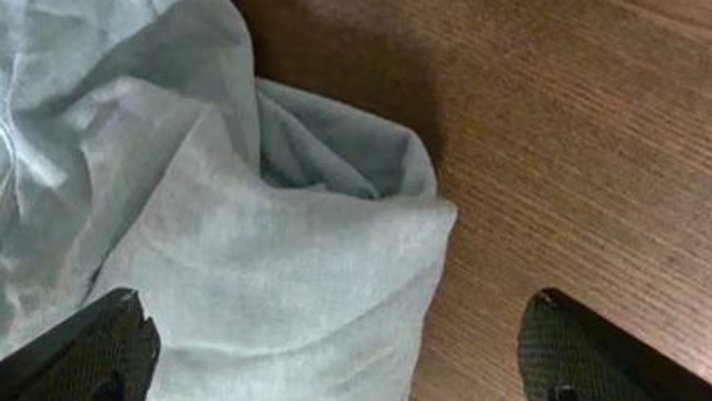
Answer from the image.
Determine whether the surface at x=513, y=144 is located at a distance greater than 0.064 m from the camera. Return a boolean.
true
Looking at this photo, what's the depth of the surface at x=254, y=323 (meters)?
approximately 0.127 m
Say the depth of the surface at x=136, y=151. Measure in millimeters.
approximately 144 mm
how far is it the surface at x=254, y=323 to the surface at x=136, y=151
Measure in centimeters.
approximately 5.7 cm
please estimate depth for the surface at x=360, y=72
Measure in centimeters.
approximately 16.8 cm
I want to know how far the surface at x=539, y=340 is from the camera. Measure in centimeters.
approximately 8.5 cm
